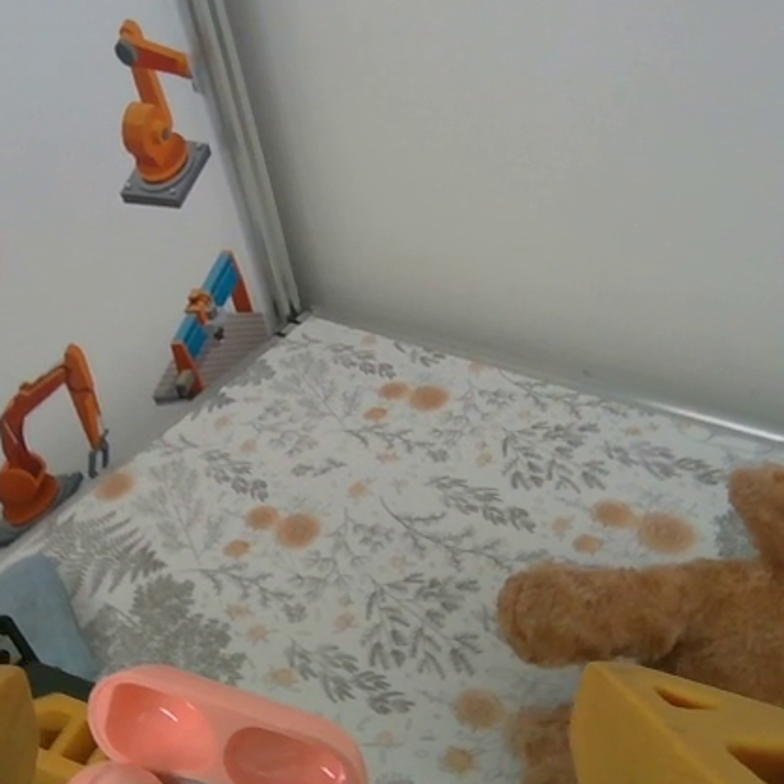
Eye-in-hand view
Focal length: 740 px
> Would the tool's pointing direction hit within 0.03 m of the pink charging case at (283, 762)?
No.
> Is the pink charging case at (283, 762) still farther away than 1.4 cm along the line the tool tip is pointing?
Yes.
